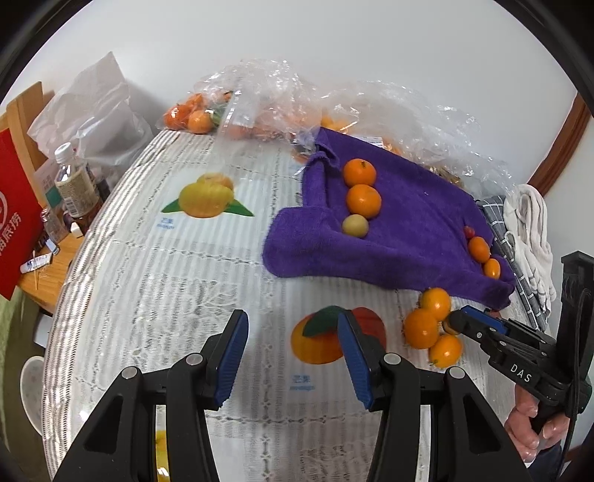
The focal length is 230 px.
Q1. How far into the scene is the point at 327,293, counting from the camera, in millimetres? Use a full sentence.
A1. The camera depth at the point at 327,293 is 183 mm.

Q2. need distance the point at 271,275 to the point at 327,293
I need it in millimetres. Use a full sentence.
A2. The estimated distance from the point at 327,293 to the point at 271,275 is 47 mm.

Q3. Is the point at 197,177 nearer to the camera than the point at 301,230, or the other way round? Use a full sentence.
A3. Of the point at 301,230 and the point at 197,177, nearest the camera position is the point at 301,230.

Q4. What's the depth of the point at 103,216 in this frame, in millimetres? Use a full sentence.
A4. The point at 103,216 has a depth from the camera of 164 mm.

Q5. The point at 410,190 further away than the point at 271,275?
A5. yes

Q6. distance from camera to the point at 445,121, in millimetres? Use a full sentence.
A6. In camera coordinates, the point at 445,121 has a depth of 292 mm.

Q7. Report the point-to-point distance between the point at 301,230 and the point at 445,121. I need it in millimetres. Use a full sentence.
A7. Measured point to point, the point at 301,230 and the point at 445,121 are 377 mm apart.

